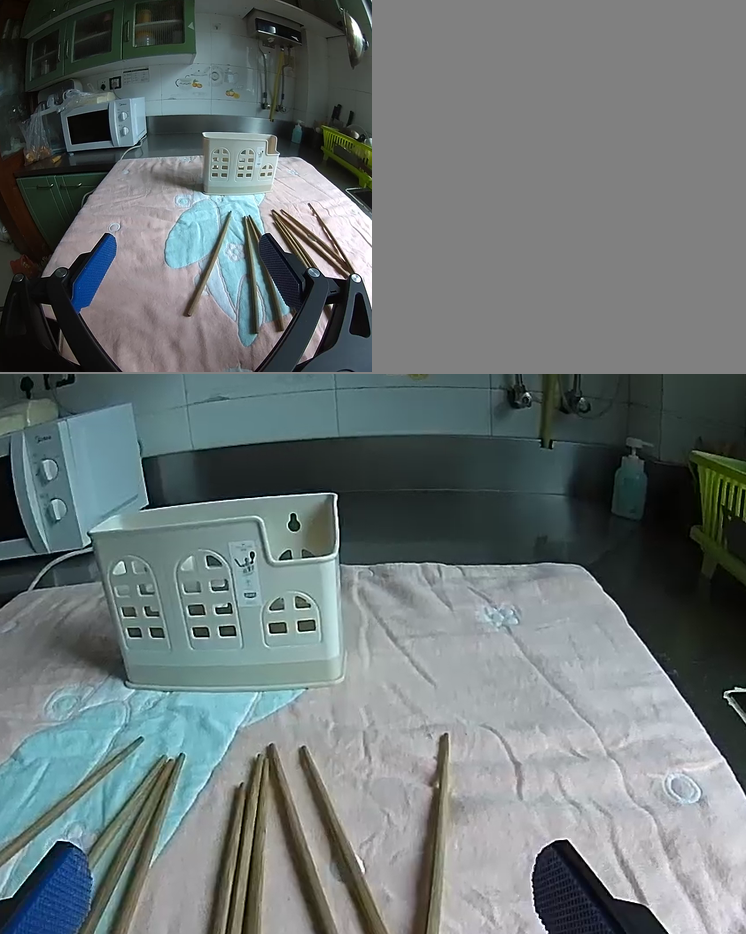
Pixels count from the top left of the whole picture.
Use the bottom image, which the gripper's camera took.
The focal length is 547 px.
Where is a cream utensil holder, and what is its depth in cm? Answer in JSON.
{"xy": [224, 604], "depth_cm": 41.3}
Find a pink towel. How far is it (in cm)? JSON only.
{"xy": [557, 729], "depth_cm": 36.6}
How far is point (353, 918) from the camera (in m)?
0.261
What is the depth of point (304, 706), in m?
0.423
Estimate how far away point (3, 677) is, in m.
0.512
